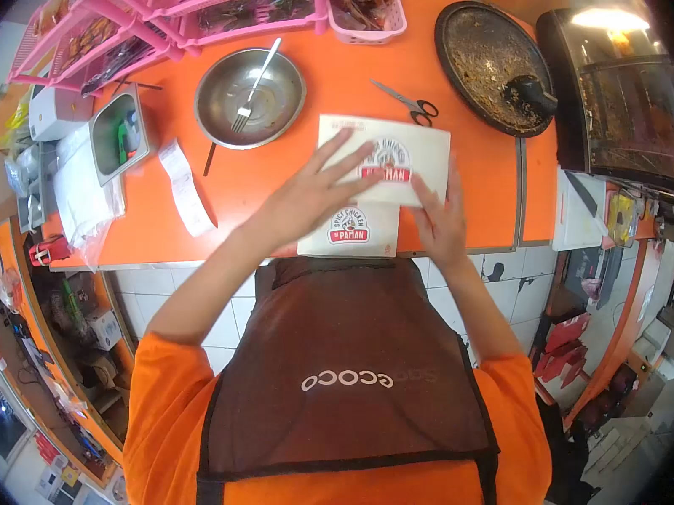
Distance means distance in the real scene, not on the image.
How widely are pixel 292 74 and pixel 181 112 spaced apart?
256mm

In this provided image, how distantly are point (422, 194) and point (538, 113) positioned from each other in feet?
1.664

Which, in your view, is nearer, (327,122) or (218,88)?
(327,122)

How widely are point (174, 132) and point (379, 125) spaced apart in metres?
0.441

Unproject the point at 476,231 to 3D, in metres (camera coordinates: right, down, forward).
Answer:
(0.331, -0.050, 0.551)

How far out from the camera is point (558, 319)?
6.126 ft

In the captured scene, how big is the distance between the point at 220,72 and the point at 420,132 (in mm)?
381

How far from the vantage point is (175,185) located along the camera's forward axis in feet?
1.499

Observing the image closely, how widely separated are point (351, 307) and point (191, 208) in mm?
384

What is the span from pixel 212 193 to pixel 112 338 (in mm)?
1777

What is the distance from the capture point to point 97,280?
51.00 inches

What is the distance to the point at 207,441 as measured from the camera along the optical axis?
15.5cm

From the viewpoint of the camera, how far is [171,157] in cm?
44.2

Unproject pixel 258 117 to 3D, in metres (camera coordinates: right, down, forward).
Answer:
(-0.155, -0.272, 0.451)

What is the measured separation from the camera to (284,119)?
0.451 meters

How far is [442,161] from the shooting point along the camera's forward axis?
1.057ft

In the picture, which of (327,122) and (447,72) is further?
(447,72)

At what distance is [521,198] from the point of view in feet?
1.770

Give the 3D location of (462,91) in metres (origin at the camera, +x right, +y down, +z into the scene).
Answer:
(0.262, -0.328, 0.410)

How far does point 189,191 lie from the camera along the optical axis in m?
0.460
